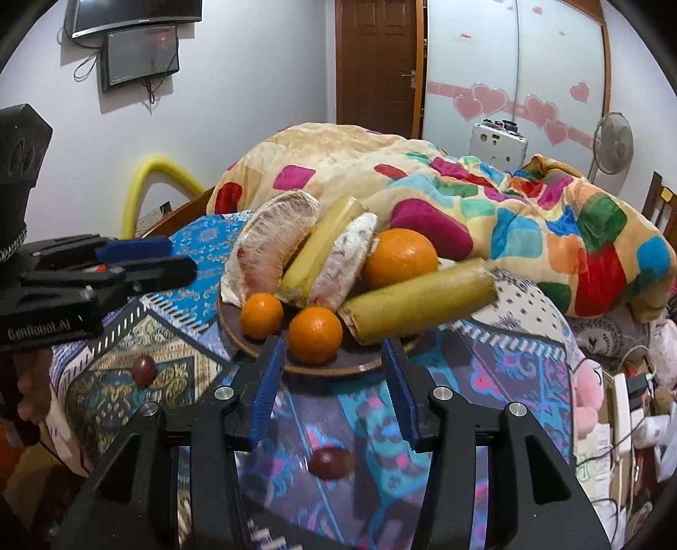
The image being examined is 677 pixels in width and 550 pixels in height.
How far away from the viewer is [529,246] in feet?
1.291

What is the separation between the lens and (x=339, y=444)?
13.6 cm

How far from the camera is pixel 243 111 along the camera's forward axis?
139.5 cm

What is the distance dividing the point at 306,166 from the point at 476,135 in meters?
1.304

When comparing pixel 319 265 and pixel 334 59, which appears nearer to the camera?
pixel 319 265

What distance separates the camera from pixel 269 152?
0.666m

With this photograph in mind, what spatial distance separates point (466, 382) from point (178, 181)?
1.468 m

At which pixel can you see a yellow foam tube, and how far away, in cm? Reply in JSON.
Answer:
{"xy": [156, 163], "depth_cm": 95.7}

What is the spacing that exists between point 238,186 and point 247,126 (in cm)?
118.9

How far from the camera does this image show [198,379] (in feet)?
0.553

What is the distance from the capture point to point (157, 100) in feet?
2.708

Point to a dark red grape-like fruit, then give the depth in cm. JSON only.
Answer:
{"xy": [143, 368], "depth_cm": 15.6}

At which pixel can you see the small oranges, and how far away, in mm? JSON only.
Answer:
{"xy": [261, 315], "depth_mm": 174}

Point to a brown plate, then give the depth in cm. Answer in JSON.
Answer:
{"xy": [339, 367], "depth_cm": 15.8}

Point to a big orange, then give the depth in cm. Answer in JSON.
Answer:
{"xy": [400, 258], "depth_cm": 19.1}

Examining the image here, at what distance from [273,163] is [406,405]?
0.684 m

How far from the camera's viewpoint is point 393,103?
2054 mm

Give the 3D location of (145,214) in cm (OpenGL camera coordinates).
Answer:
(-91.8, 33.0, -103.1)

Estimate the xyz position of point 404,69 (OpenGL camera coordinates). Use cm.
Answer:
(69.2, 197.8, -178.0)

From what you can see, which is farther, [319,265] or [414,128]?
[414,128]

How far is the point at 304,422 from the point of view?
148 millimetres

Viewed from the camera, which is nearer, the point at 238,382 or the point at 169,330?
the point at 238,382
